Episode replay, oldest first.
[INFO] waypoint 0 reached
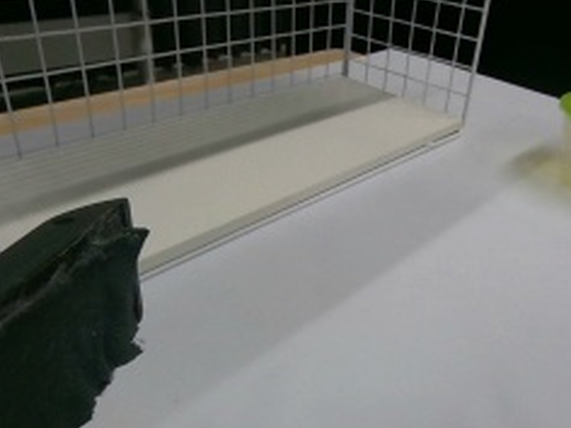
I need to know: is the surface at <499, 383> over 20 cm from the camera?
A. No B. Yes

B

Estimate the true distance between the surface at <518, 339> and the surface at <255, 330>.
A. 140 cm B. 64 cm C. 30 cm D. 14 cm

D

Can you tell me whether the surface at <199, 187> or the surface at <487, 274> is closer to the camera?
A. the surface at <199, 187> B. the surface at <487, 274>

B

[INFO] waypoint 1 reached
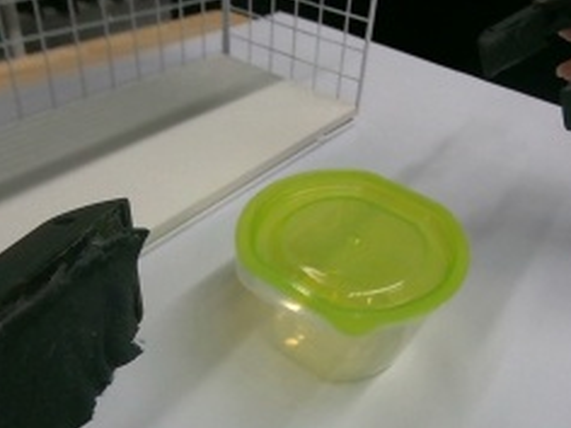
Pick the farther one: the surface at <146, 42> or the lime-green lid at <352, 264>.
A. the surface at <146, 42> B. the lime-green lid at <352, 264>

A

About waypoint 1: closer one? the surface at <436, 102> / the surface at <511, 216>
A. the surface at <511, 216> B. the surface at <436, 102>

A

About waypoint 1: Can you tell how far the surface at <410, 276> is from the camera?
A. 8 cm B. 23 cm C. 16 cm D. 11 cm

B

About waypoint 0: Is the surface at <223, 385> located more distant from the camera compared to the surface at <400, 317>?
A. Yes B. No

B

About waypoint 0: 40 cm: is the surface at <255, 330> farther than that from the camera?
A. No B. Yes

A

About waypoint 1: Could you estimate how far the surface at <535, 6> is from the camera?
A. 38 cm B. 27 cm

B

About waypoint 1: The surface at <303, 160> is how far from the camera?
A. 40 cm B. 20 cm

A

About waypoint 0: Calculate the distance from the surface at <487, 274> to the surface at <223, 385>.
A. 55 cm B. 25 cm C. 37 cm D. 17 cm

D

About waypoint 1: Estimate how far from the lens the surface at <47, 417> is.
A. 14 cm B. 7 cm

B

